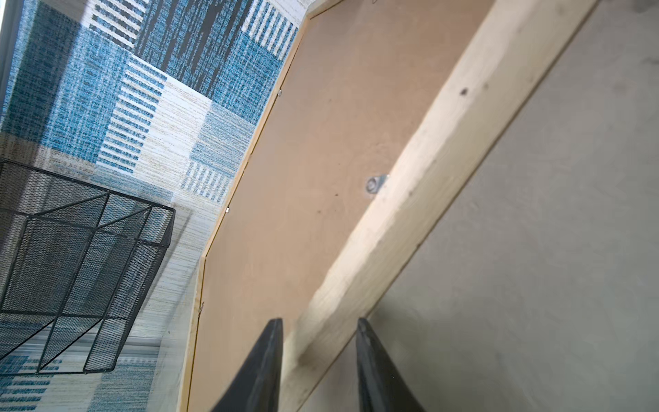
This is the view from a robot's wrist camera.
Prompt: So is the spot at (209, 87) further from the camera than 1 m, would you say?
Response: no

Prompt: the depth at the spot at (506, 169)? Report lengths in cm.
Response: 8.8 cm

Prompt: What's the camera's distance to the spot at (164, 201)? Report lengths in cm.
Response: 52.8 cm

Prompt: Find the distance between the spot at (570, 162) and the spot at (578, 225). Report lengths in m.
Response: 0.020 m

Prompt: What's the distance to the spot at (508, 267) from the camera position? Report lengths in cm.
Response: 7.9 cm

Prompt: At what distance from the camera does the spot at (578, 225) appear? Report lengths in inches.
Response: 2.7 in

